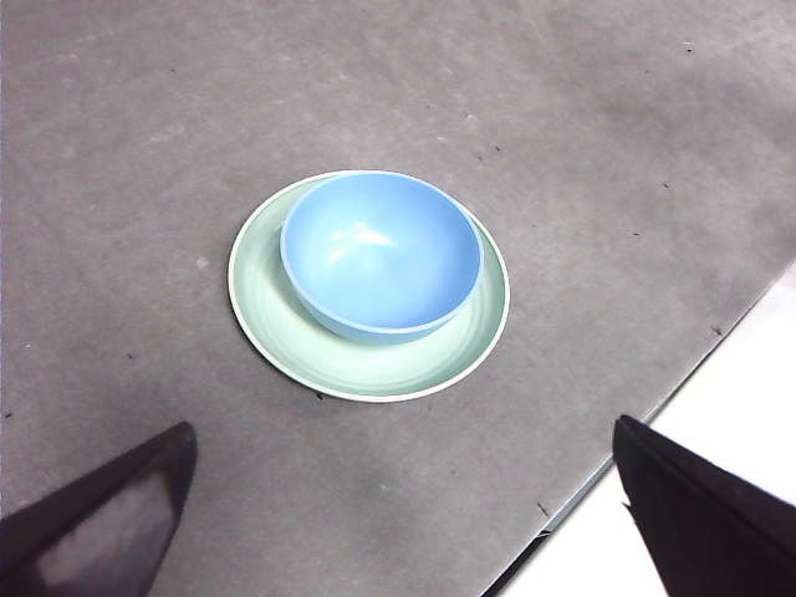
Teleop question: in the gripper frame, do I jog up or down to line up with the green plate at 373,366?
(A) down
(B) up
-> (A) down
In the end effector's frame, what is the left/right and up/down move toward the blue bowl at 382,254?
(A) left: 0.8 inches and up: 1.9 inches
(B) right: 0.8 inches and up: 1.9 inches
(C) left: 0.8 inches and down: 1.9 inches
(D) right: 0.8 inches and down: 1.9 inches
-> (C) left: 0.8 inches and down: 1.9 inches
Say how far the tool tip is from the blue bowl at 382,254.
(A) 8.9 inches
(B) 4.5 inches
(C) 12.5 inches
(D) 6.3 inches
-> (C) 12.5 inches
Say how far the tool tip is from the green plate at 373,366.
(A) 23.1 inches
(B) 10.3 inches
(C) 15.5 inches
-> (B) 10.3 inches
